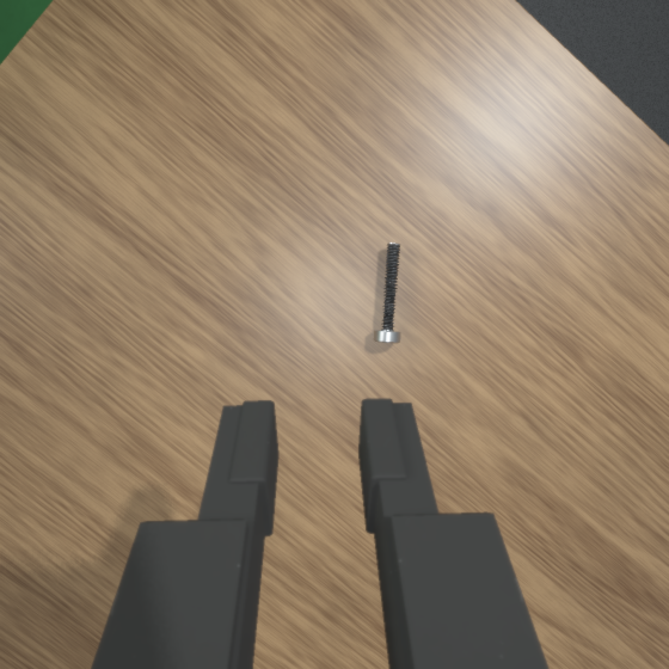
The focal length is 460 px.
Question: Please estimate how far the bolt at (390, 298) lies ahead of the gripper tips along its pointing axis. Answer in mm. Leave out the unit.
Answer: 121

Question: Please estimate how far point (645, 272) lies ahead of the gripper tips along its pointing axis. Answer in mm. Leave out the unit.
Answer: 137

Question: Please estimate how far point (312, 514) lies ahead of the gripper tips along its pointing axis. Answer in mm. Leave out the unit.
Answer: 62

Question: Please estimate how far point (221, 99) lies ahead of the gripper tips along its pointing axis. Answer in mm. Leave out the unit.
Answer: 189

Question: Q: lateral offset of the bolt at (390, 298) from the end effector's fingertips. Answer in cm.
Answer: 4.1 to the right

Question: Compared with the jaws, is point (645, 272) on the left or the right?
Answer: right

